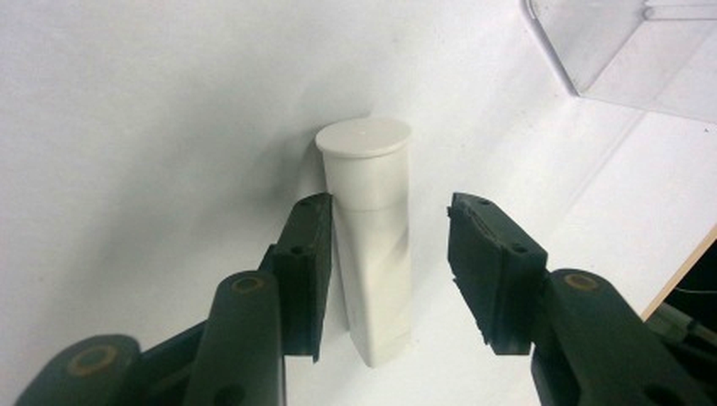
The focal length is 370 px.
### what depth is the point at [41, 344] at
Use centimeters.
~10 cm

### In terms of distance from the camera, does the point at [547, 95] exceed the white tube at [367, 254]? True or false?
True

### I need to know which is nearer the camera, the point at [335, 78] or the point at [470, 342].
The point at [335, 78]

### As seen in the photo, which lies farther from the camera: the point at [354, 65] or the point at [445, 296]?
The point at [445, 296]

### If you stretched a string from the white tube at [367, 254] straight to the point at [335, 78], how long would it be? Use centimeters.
~5 cm

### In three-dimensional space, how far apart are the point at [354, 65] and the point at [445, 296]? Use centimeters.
~11 cm

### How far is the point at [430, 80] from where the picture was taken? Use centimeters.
~12 cm

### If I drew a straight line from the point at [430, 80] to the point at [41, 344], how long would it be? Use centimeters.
~14 cm

